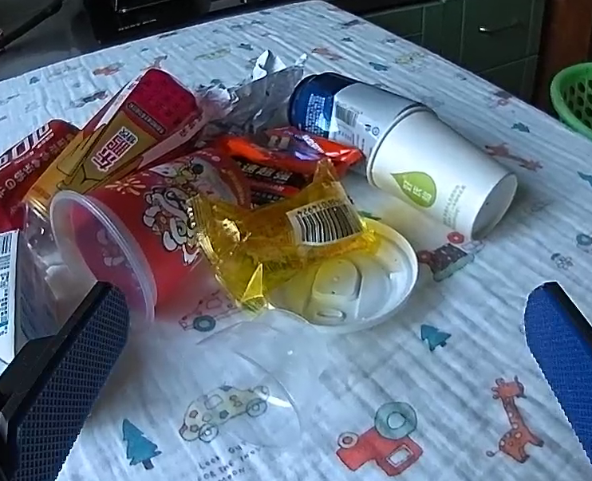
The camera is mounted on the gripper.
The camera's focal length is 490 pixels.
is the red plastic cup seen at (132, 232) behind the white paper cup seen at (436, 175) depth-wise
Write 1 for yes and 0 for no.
0
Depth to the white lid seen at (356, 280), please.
Around 296 mm
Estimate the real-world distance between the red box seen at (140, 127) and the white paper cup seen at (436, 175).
Around 200 mm
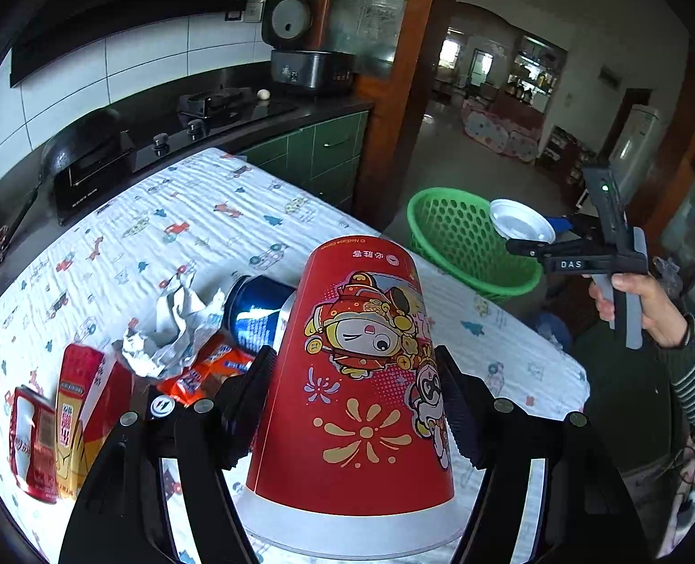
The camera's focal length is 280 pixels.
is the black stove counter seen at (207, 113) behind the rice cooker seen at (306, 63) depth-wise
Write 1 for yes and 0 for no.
0
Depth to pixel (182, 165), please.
Around 445 mm
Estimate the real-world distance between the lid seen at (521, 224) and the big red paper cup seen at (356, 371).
Around 328 mm
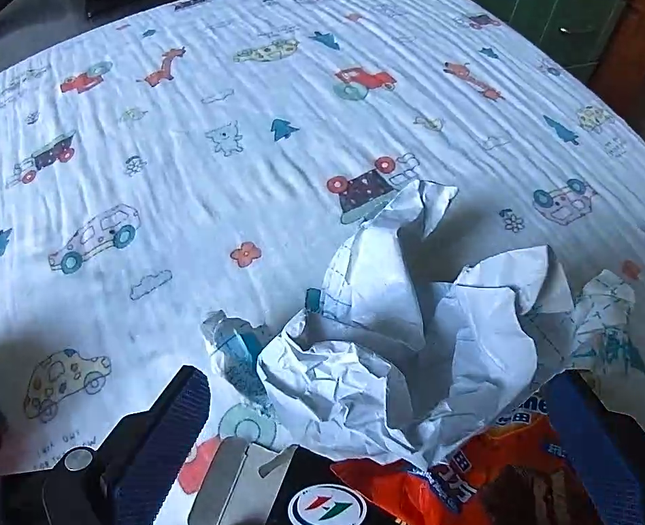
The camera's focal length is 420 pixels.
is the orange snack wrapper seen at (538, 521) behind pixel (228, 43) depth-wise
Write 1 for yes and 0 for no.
0
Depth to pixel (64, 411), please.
Around 147 mm
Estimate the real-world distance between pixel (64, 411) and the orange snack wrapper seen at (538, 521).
Around 182 mm
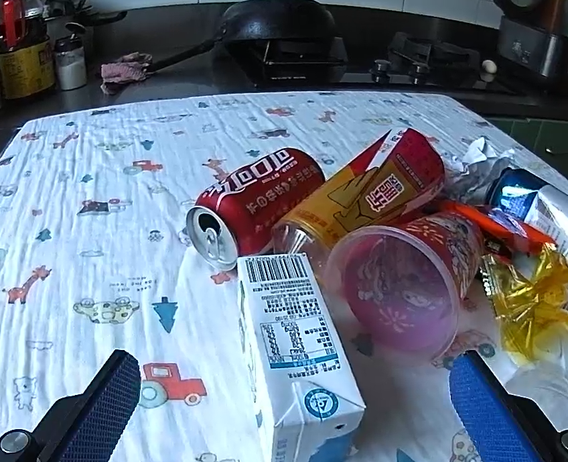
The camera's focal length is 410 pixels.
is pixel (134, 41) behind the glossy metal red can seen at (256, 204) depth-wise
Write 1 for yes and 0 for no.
1
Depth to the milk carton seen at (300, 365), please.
Around 180 mm
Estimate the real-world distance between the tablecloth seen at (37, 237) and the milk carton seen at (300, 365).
Around 294 mm
